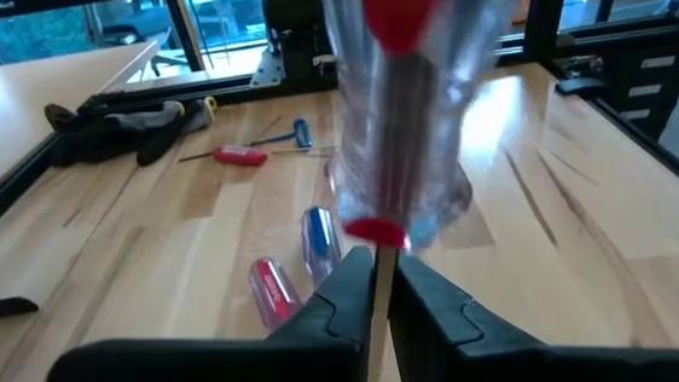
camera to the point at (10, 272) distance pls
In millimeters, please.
377 millimeters.
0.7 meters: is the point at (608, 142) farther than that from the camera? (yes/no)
No.
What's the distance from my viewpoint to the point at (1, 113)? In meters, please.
0.754 meters.
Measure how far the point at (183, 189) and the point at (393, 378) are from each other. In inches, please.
12.8 inches.
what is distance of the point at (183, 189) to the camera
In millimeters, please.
456 millimeters.
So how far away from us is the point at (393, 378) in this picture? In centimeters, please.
24.9 centimeters.
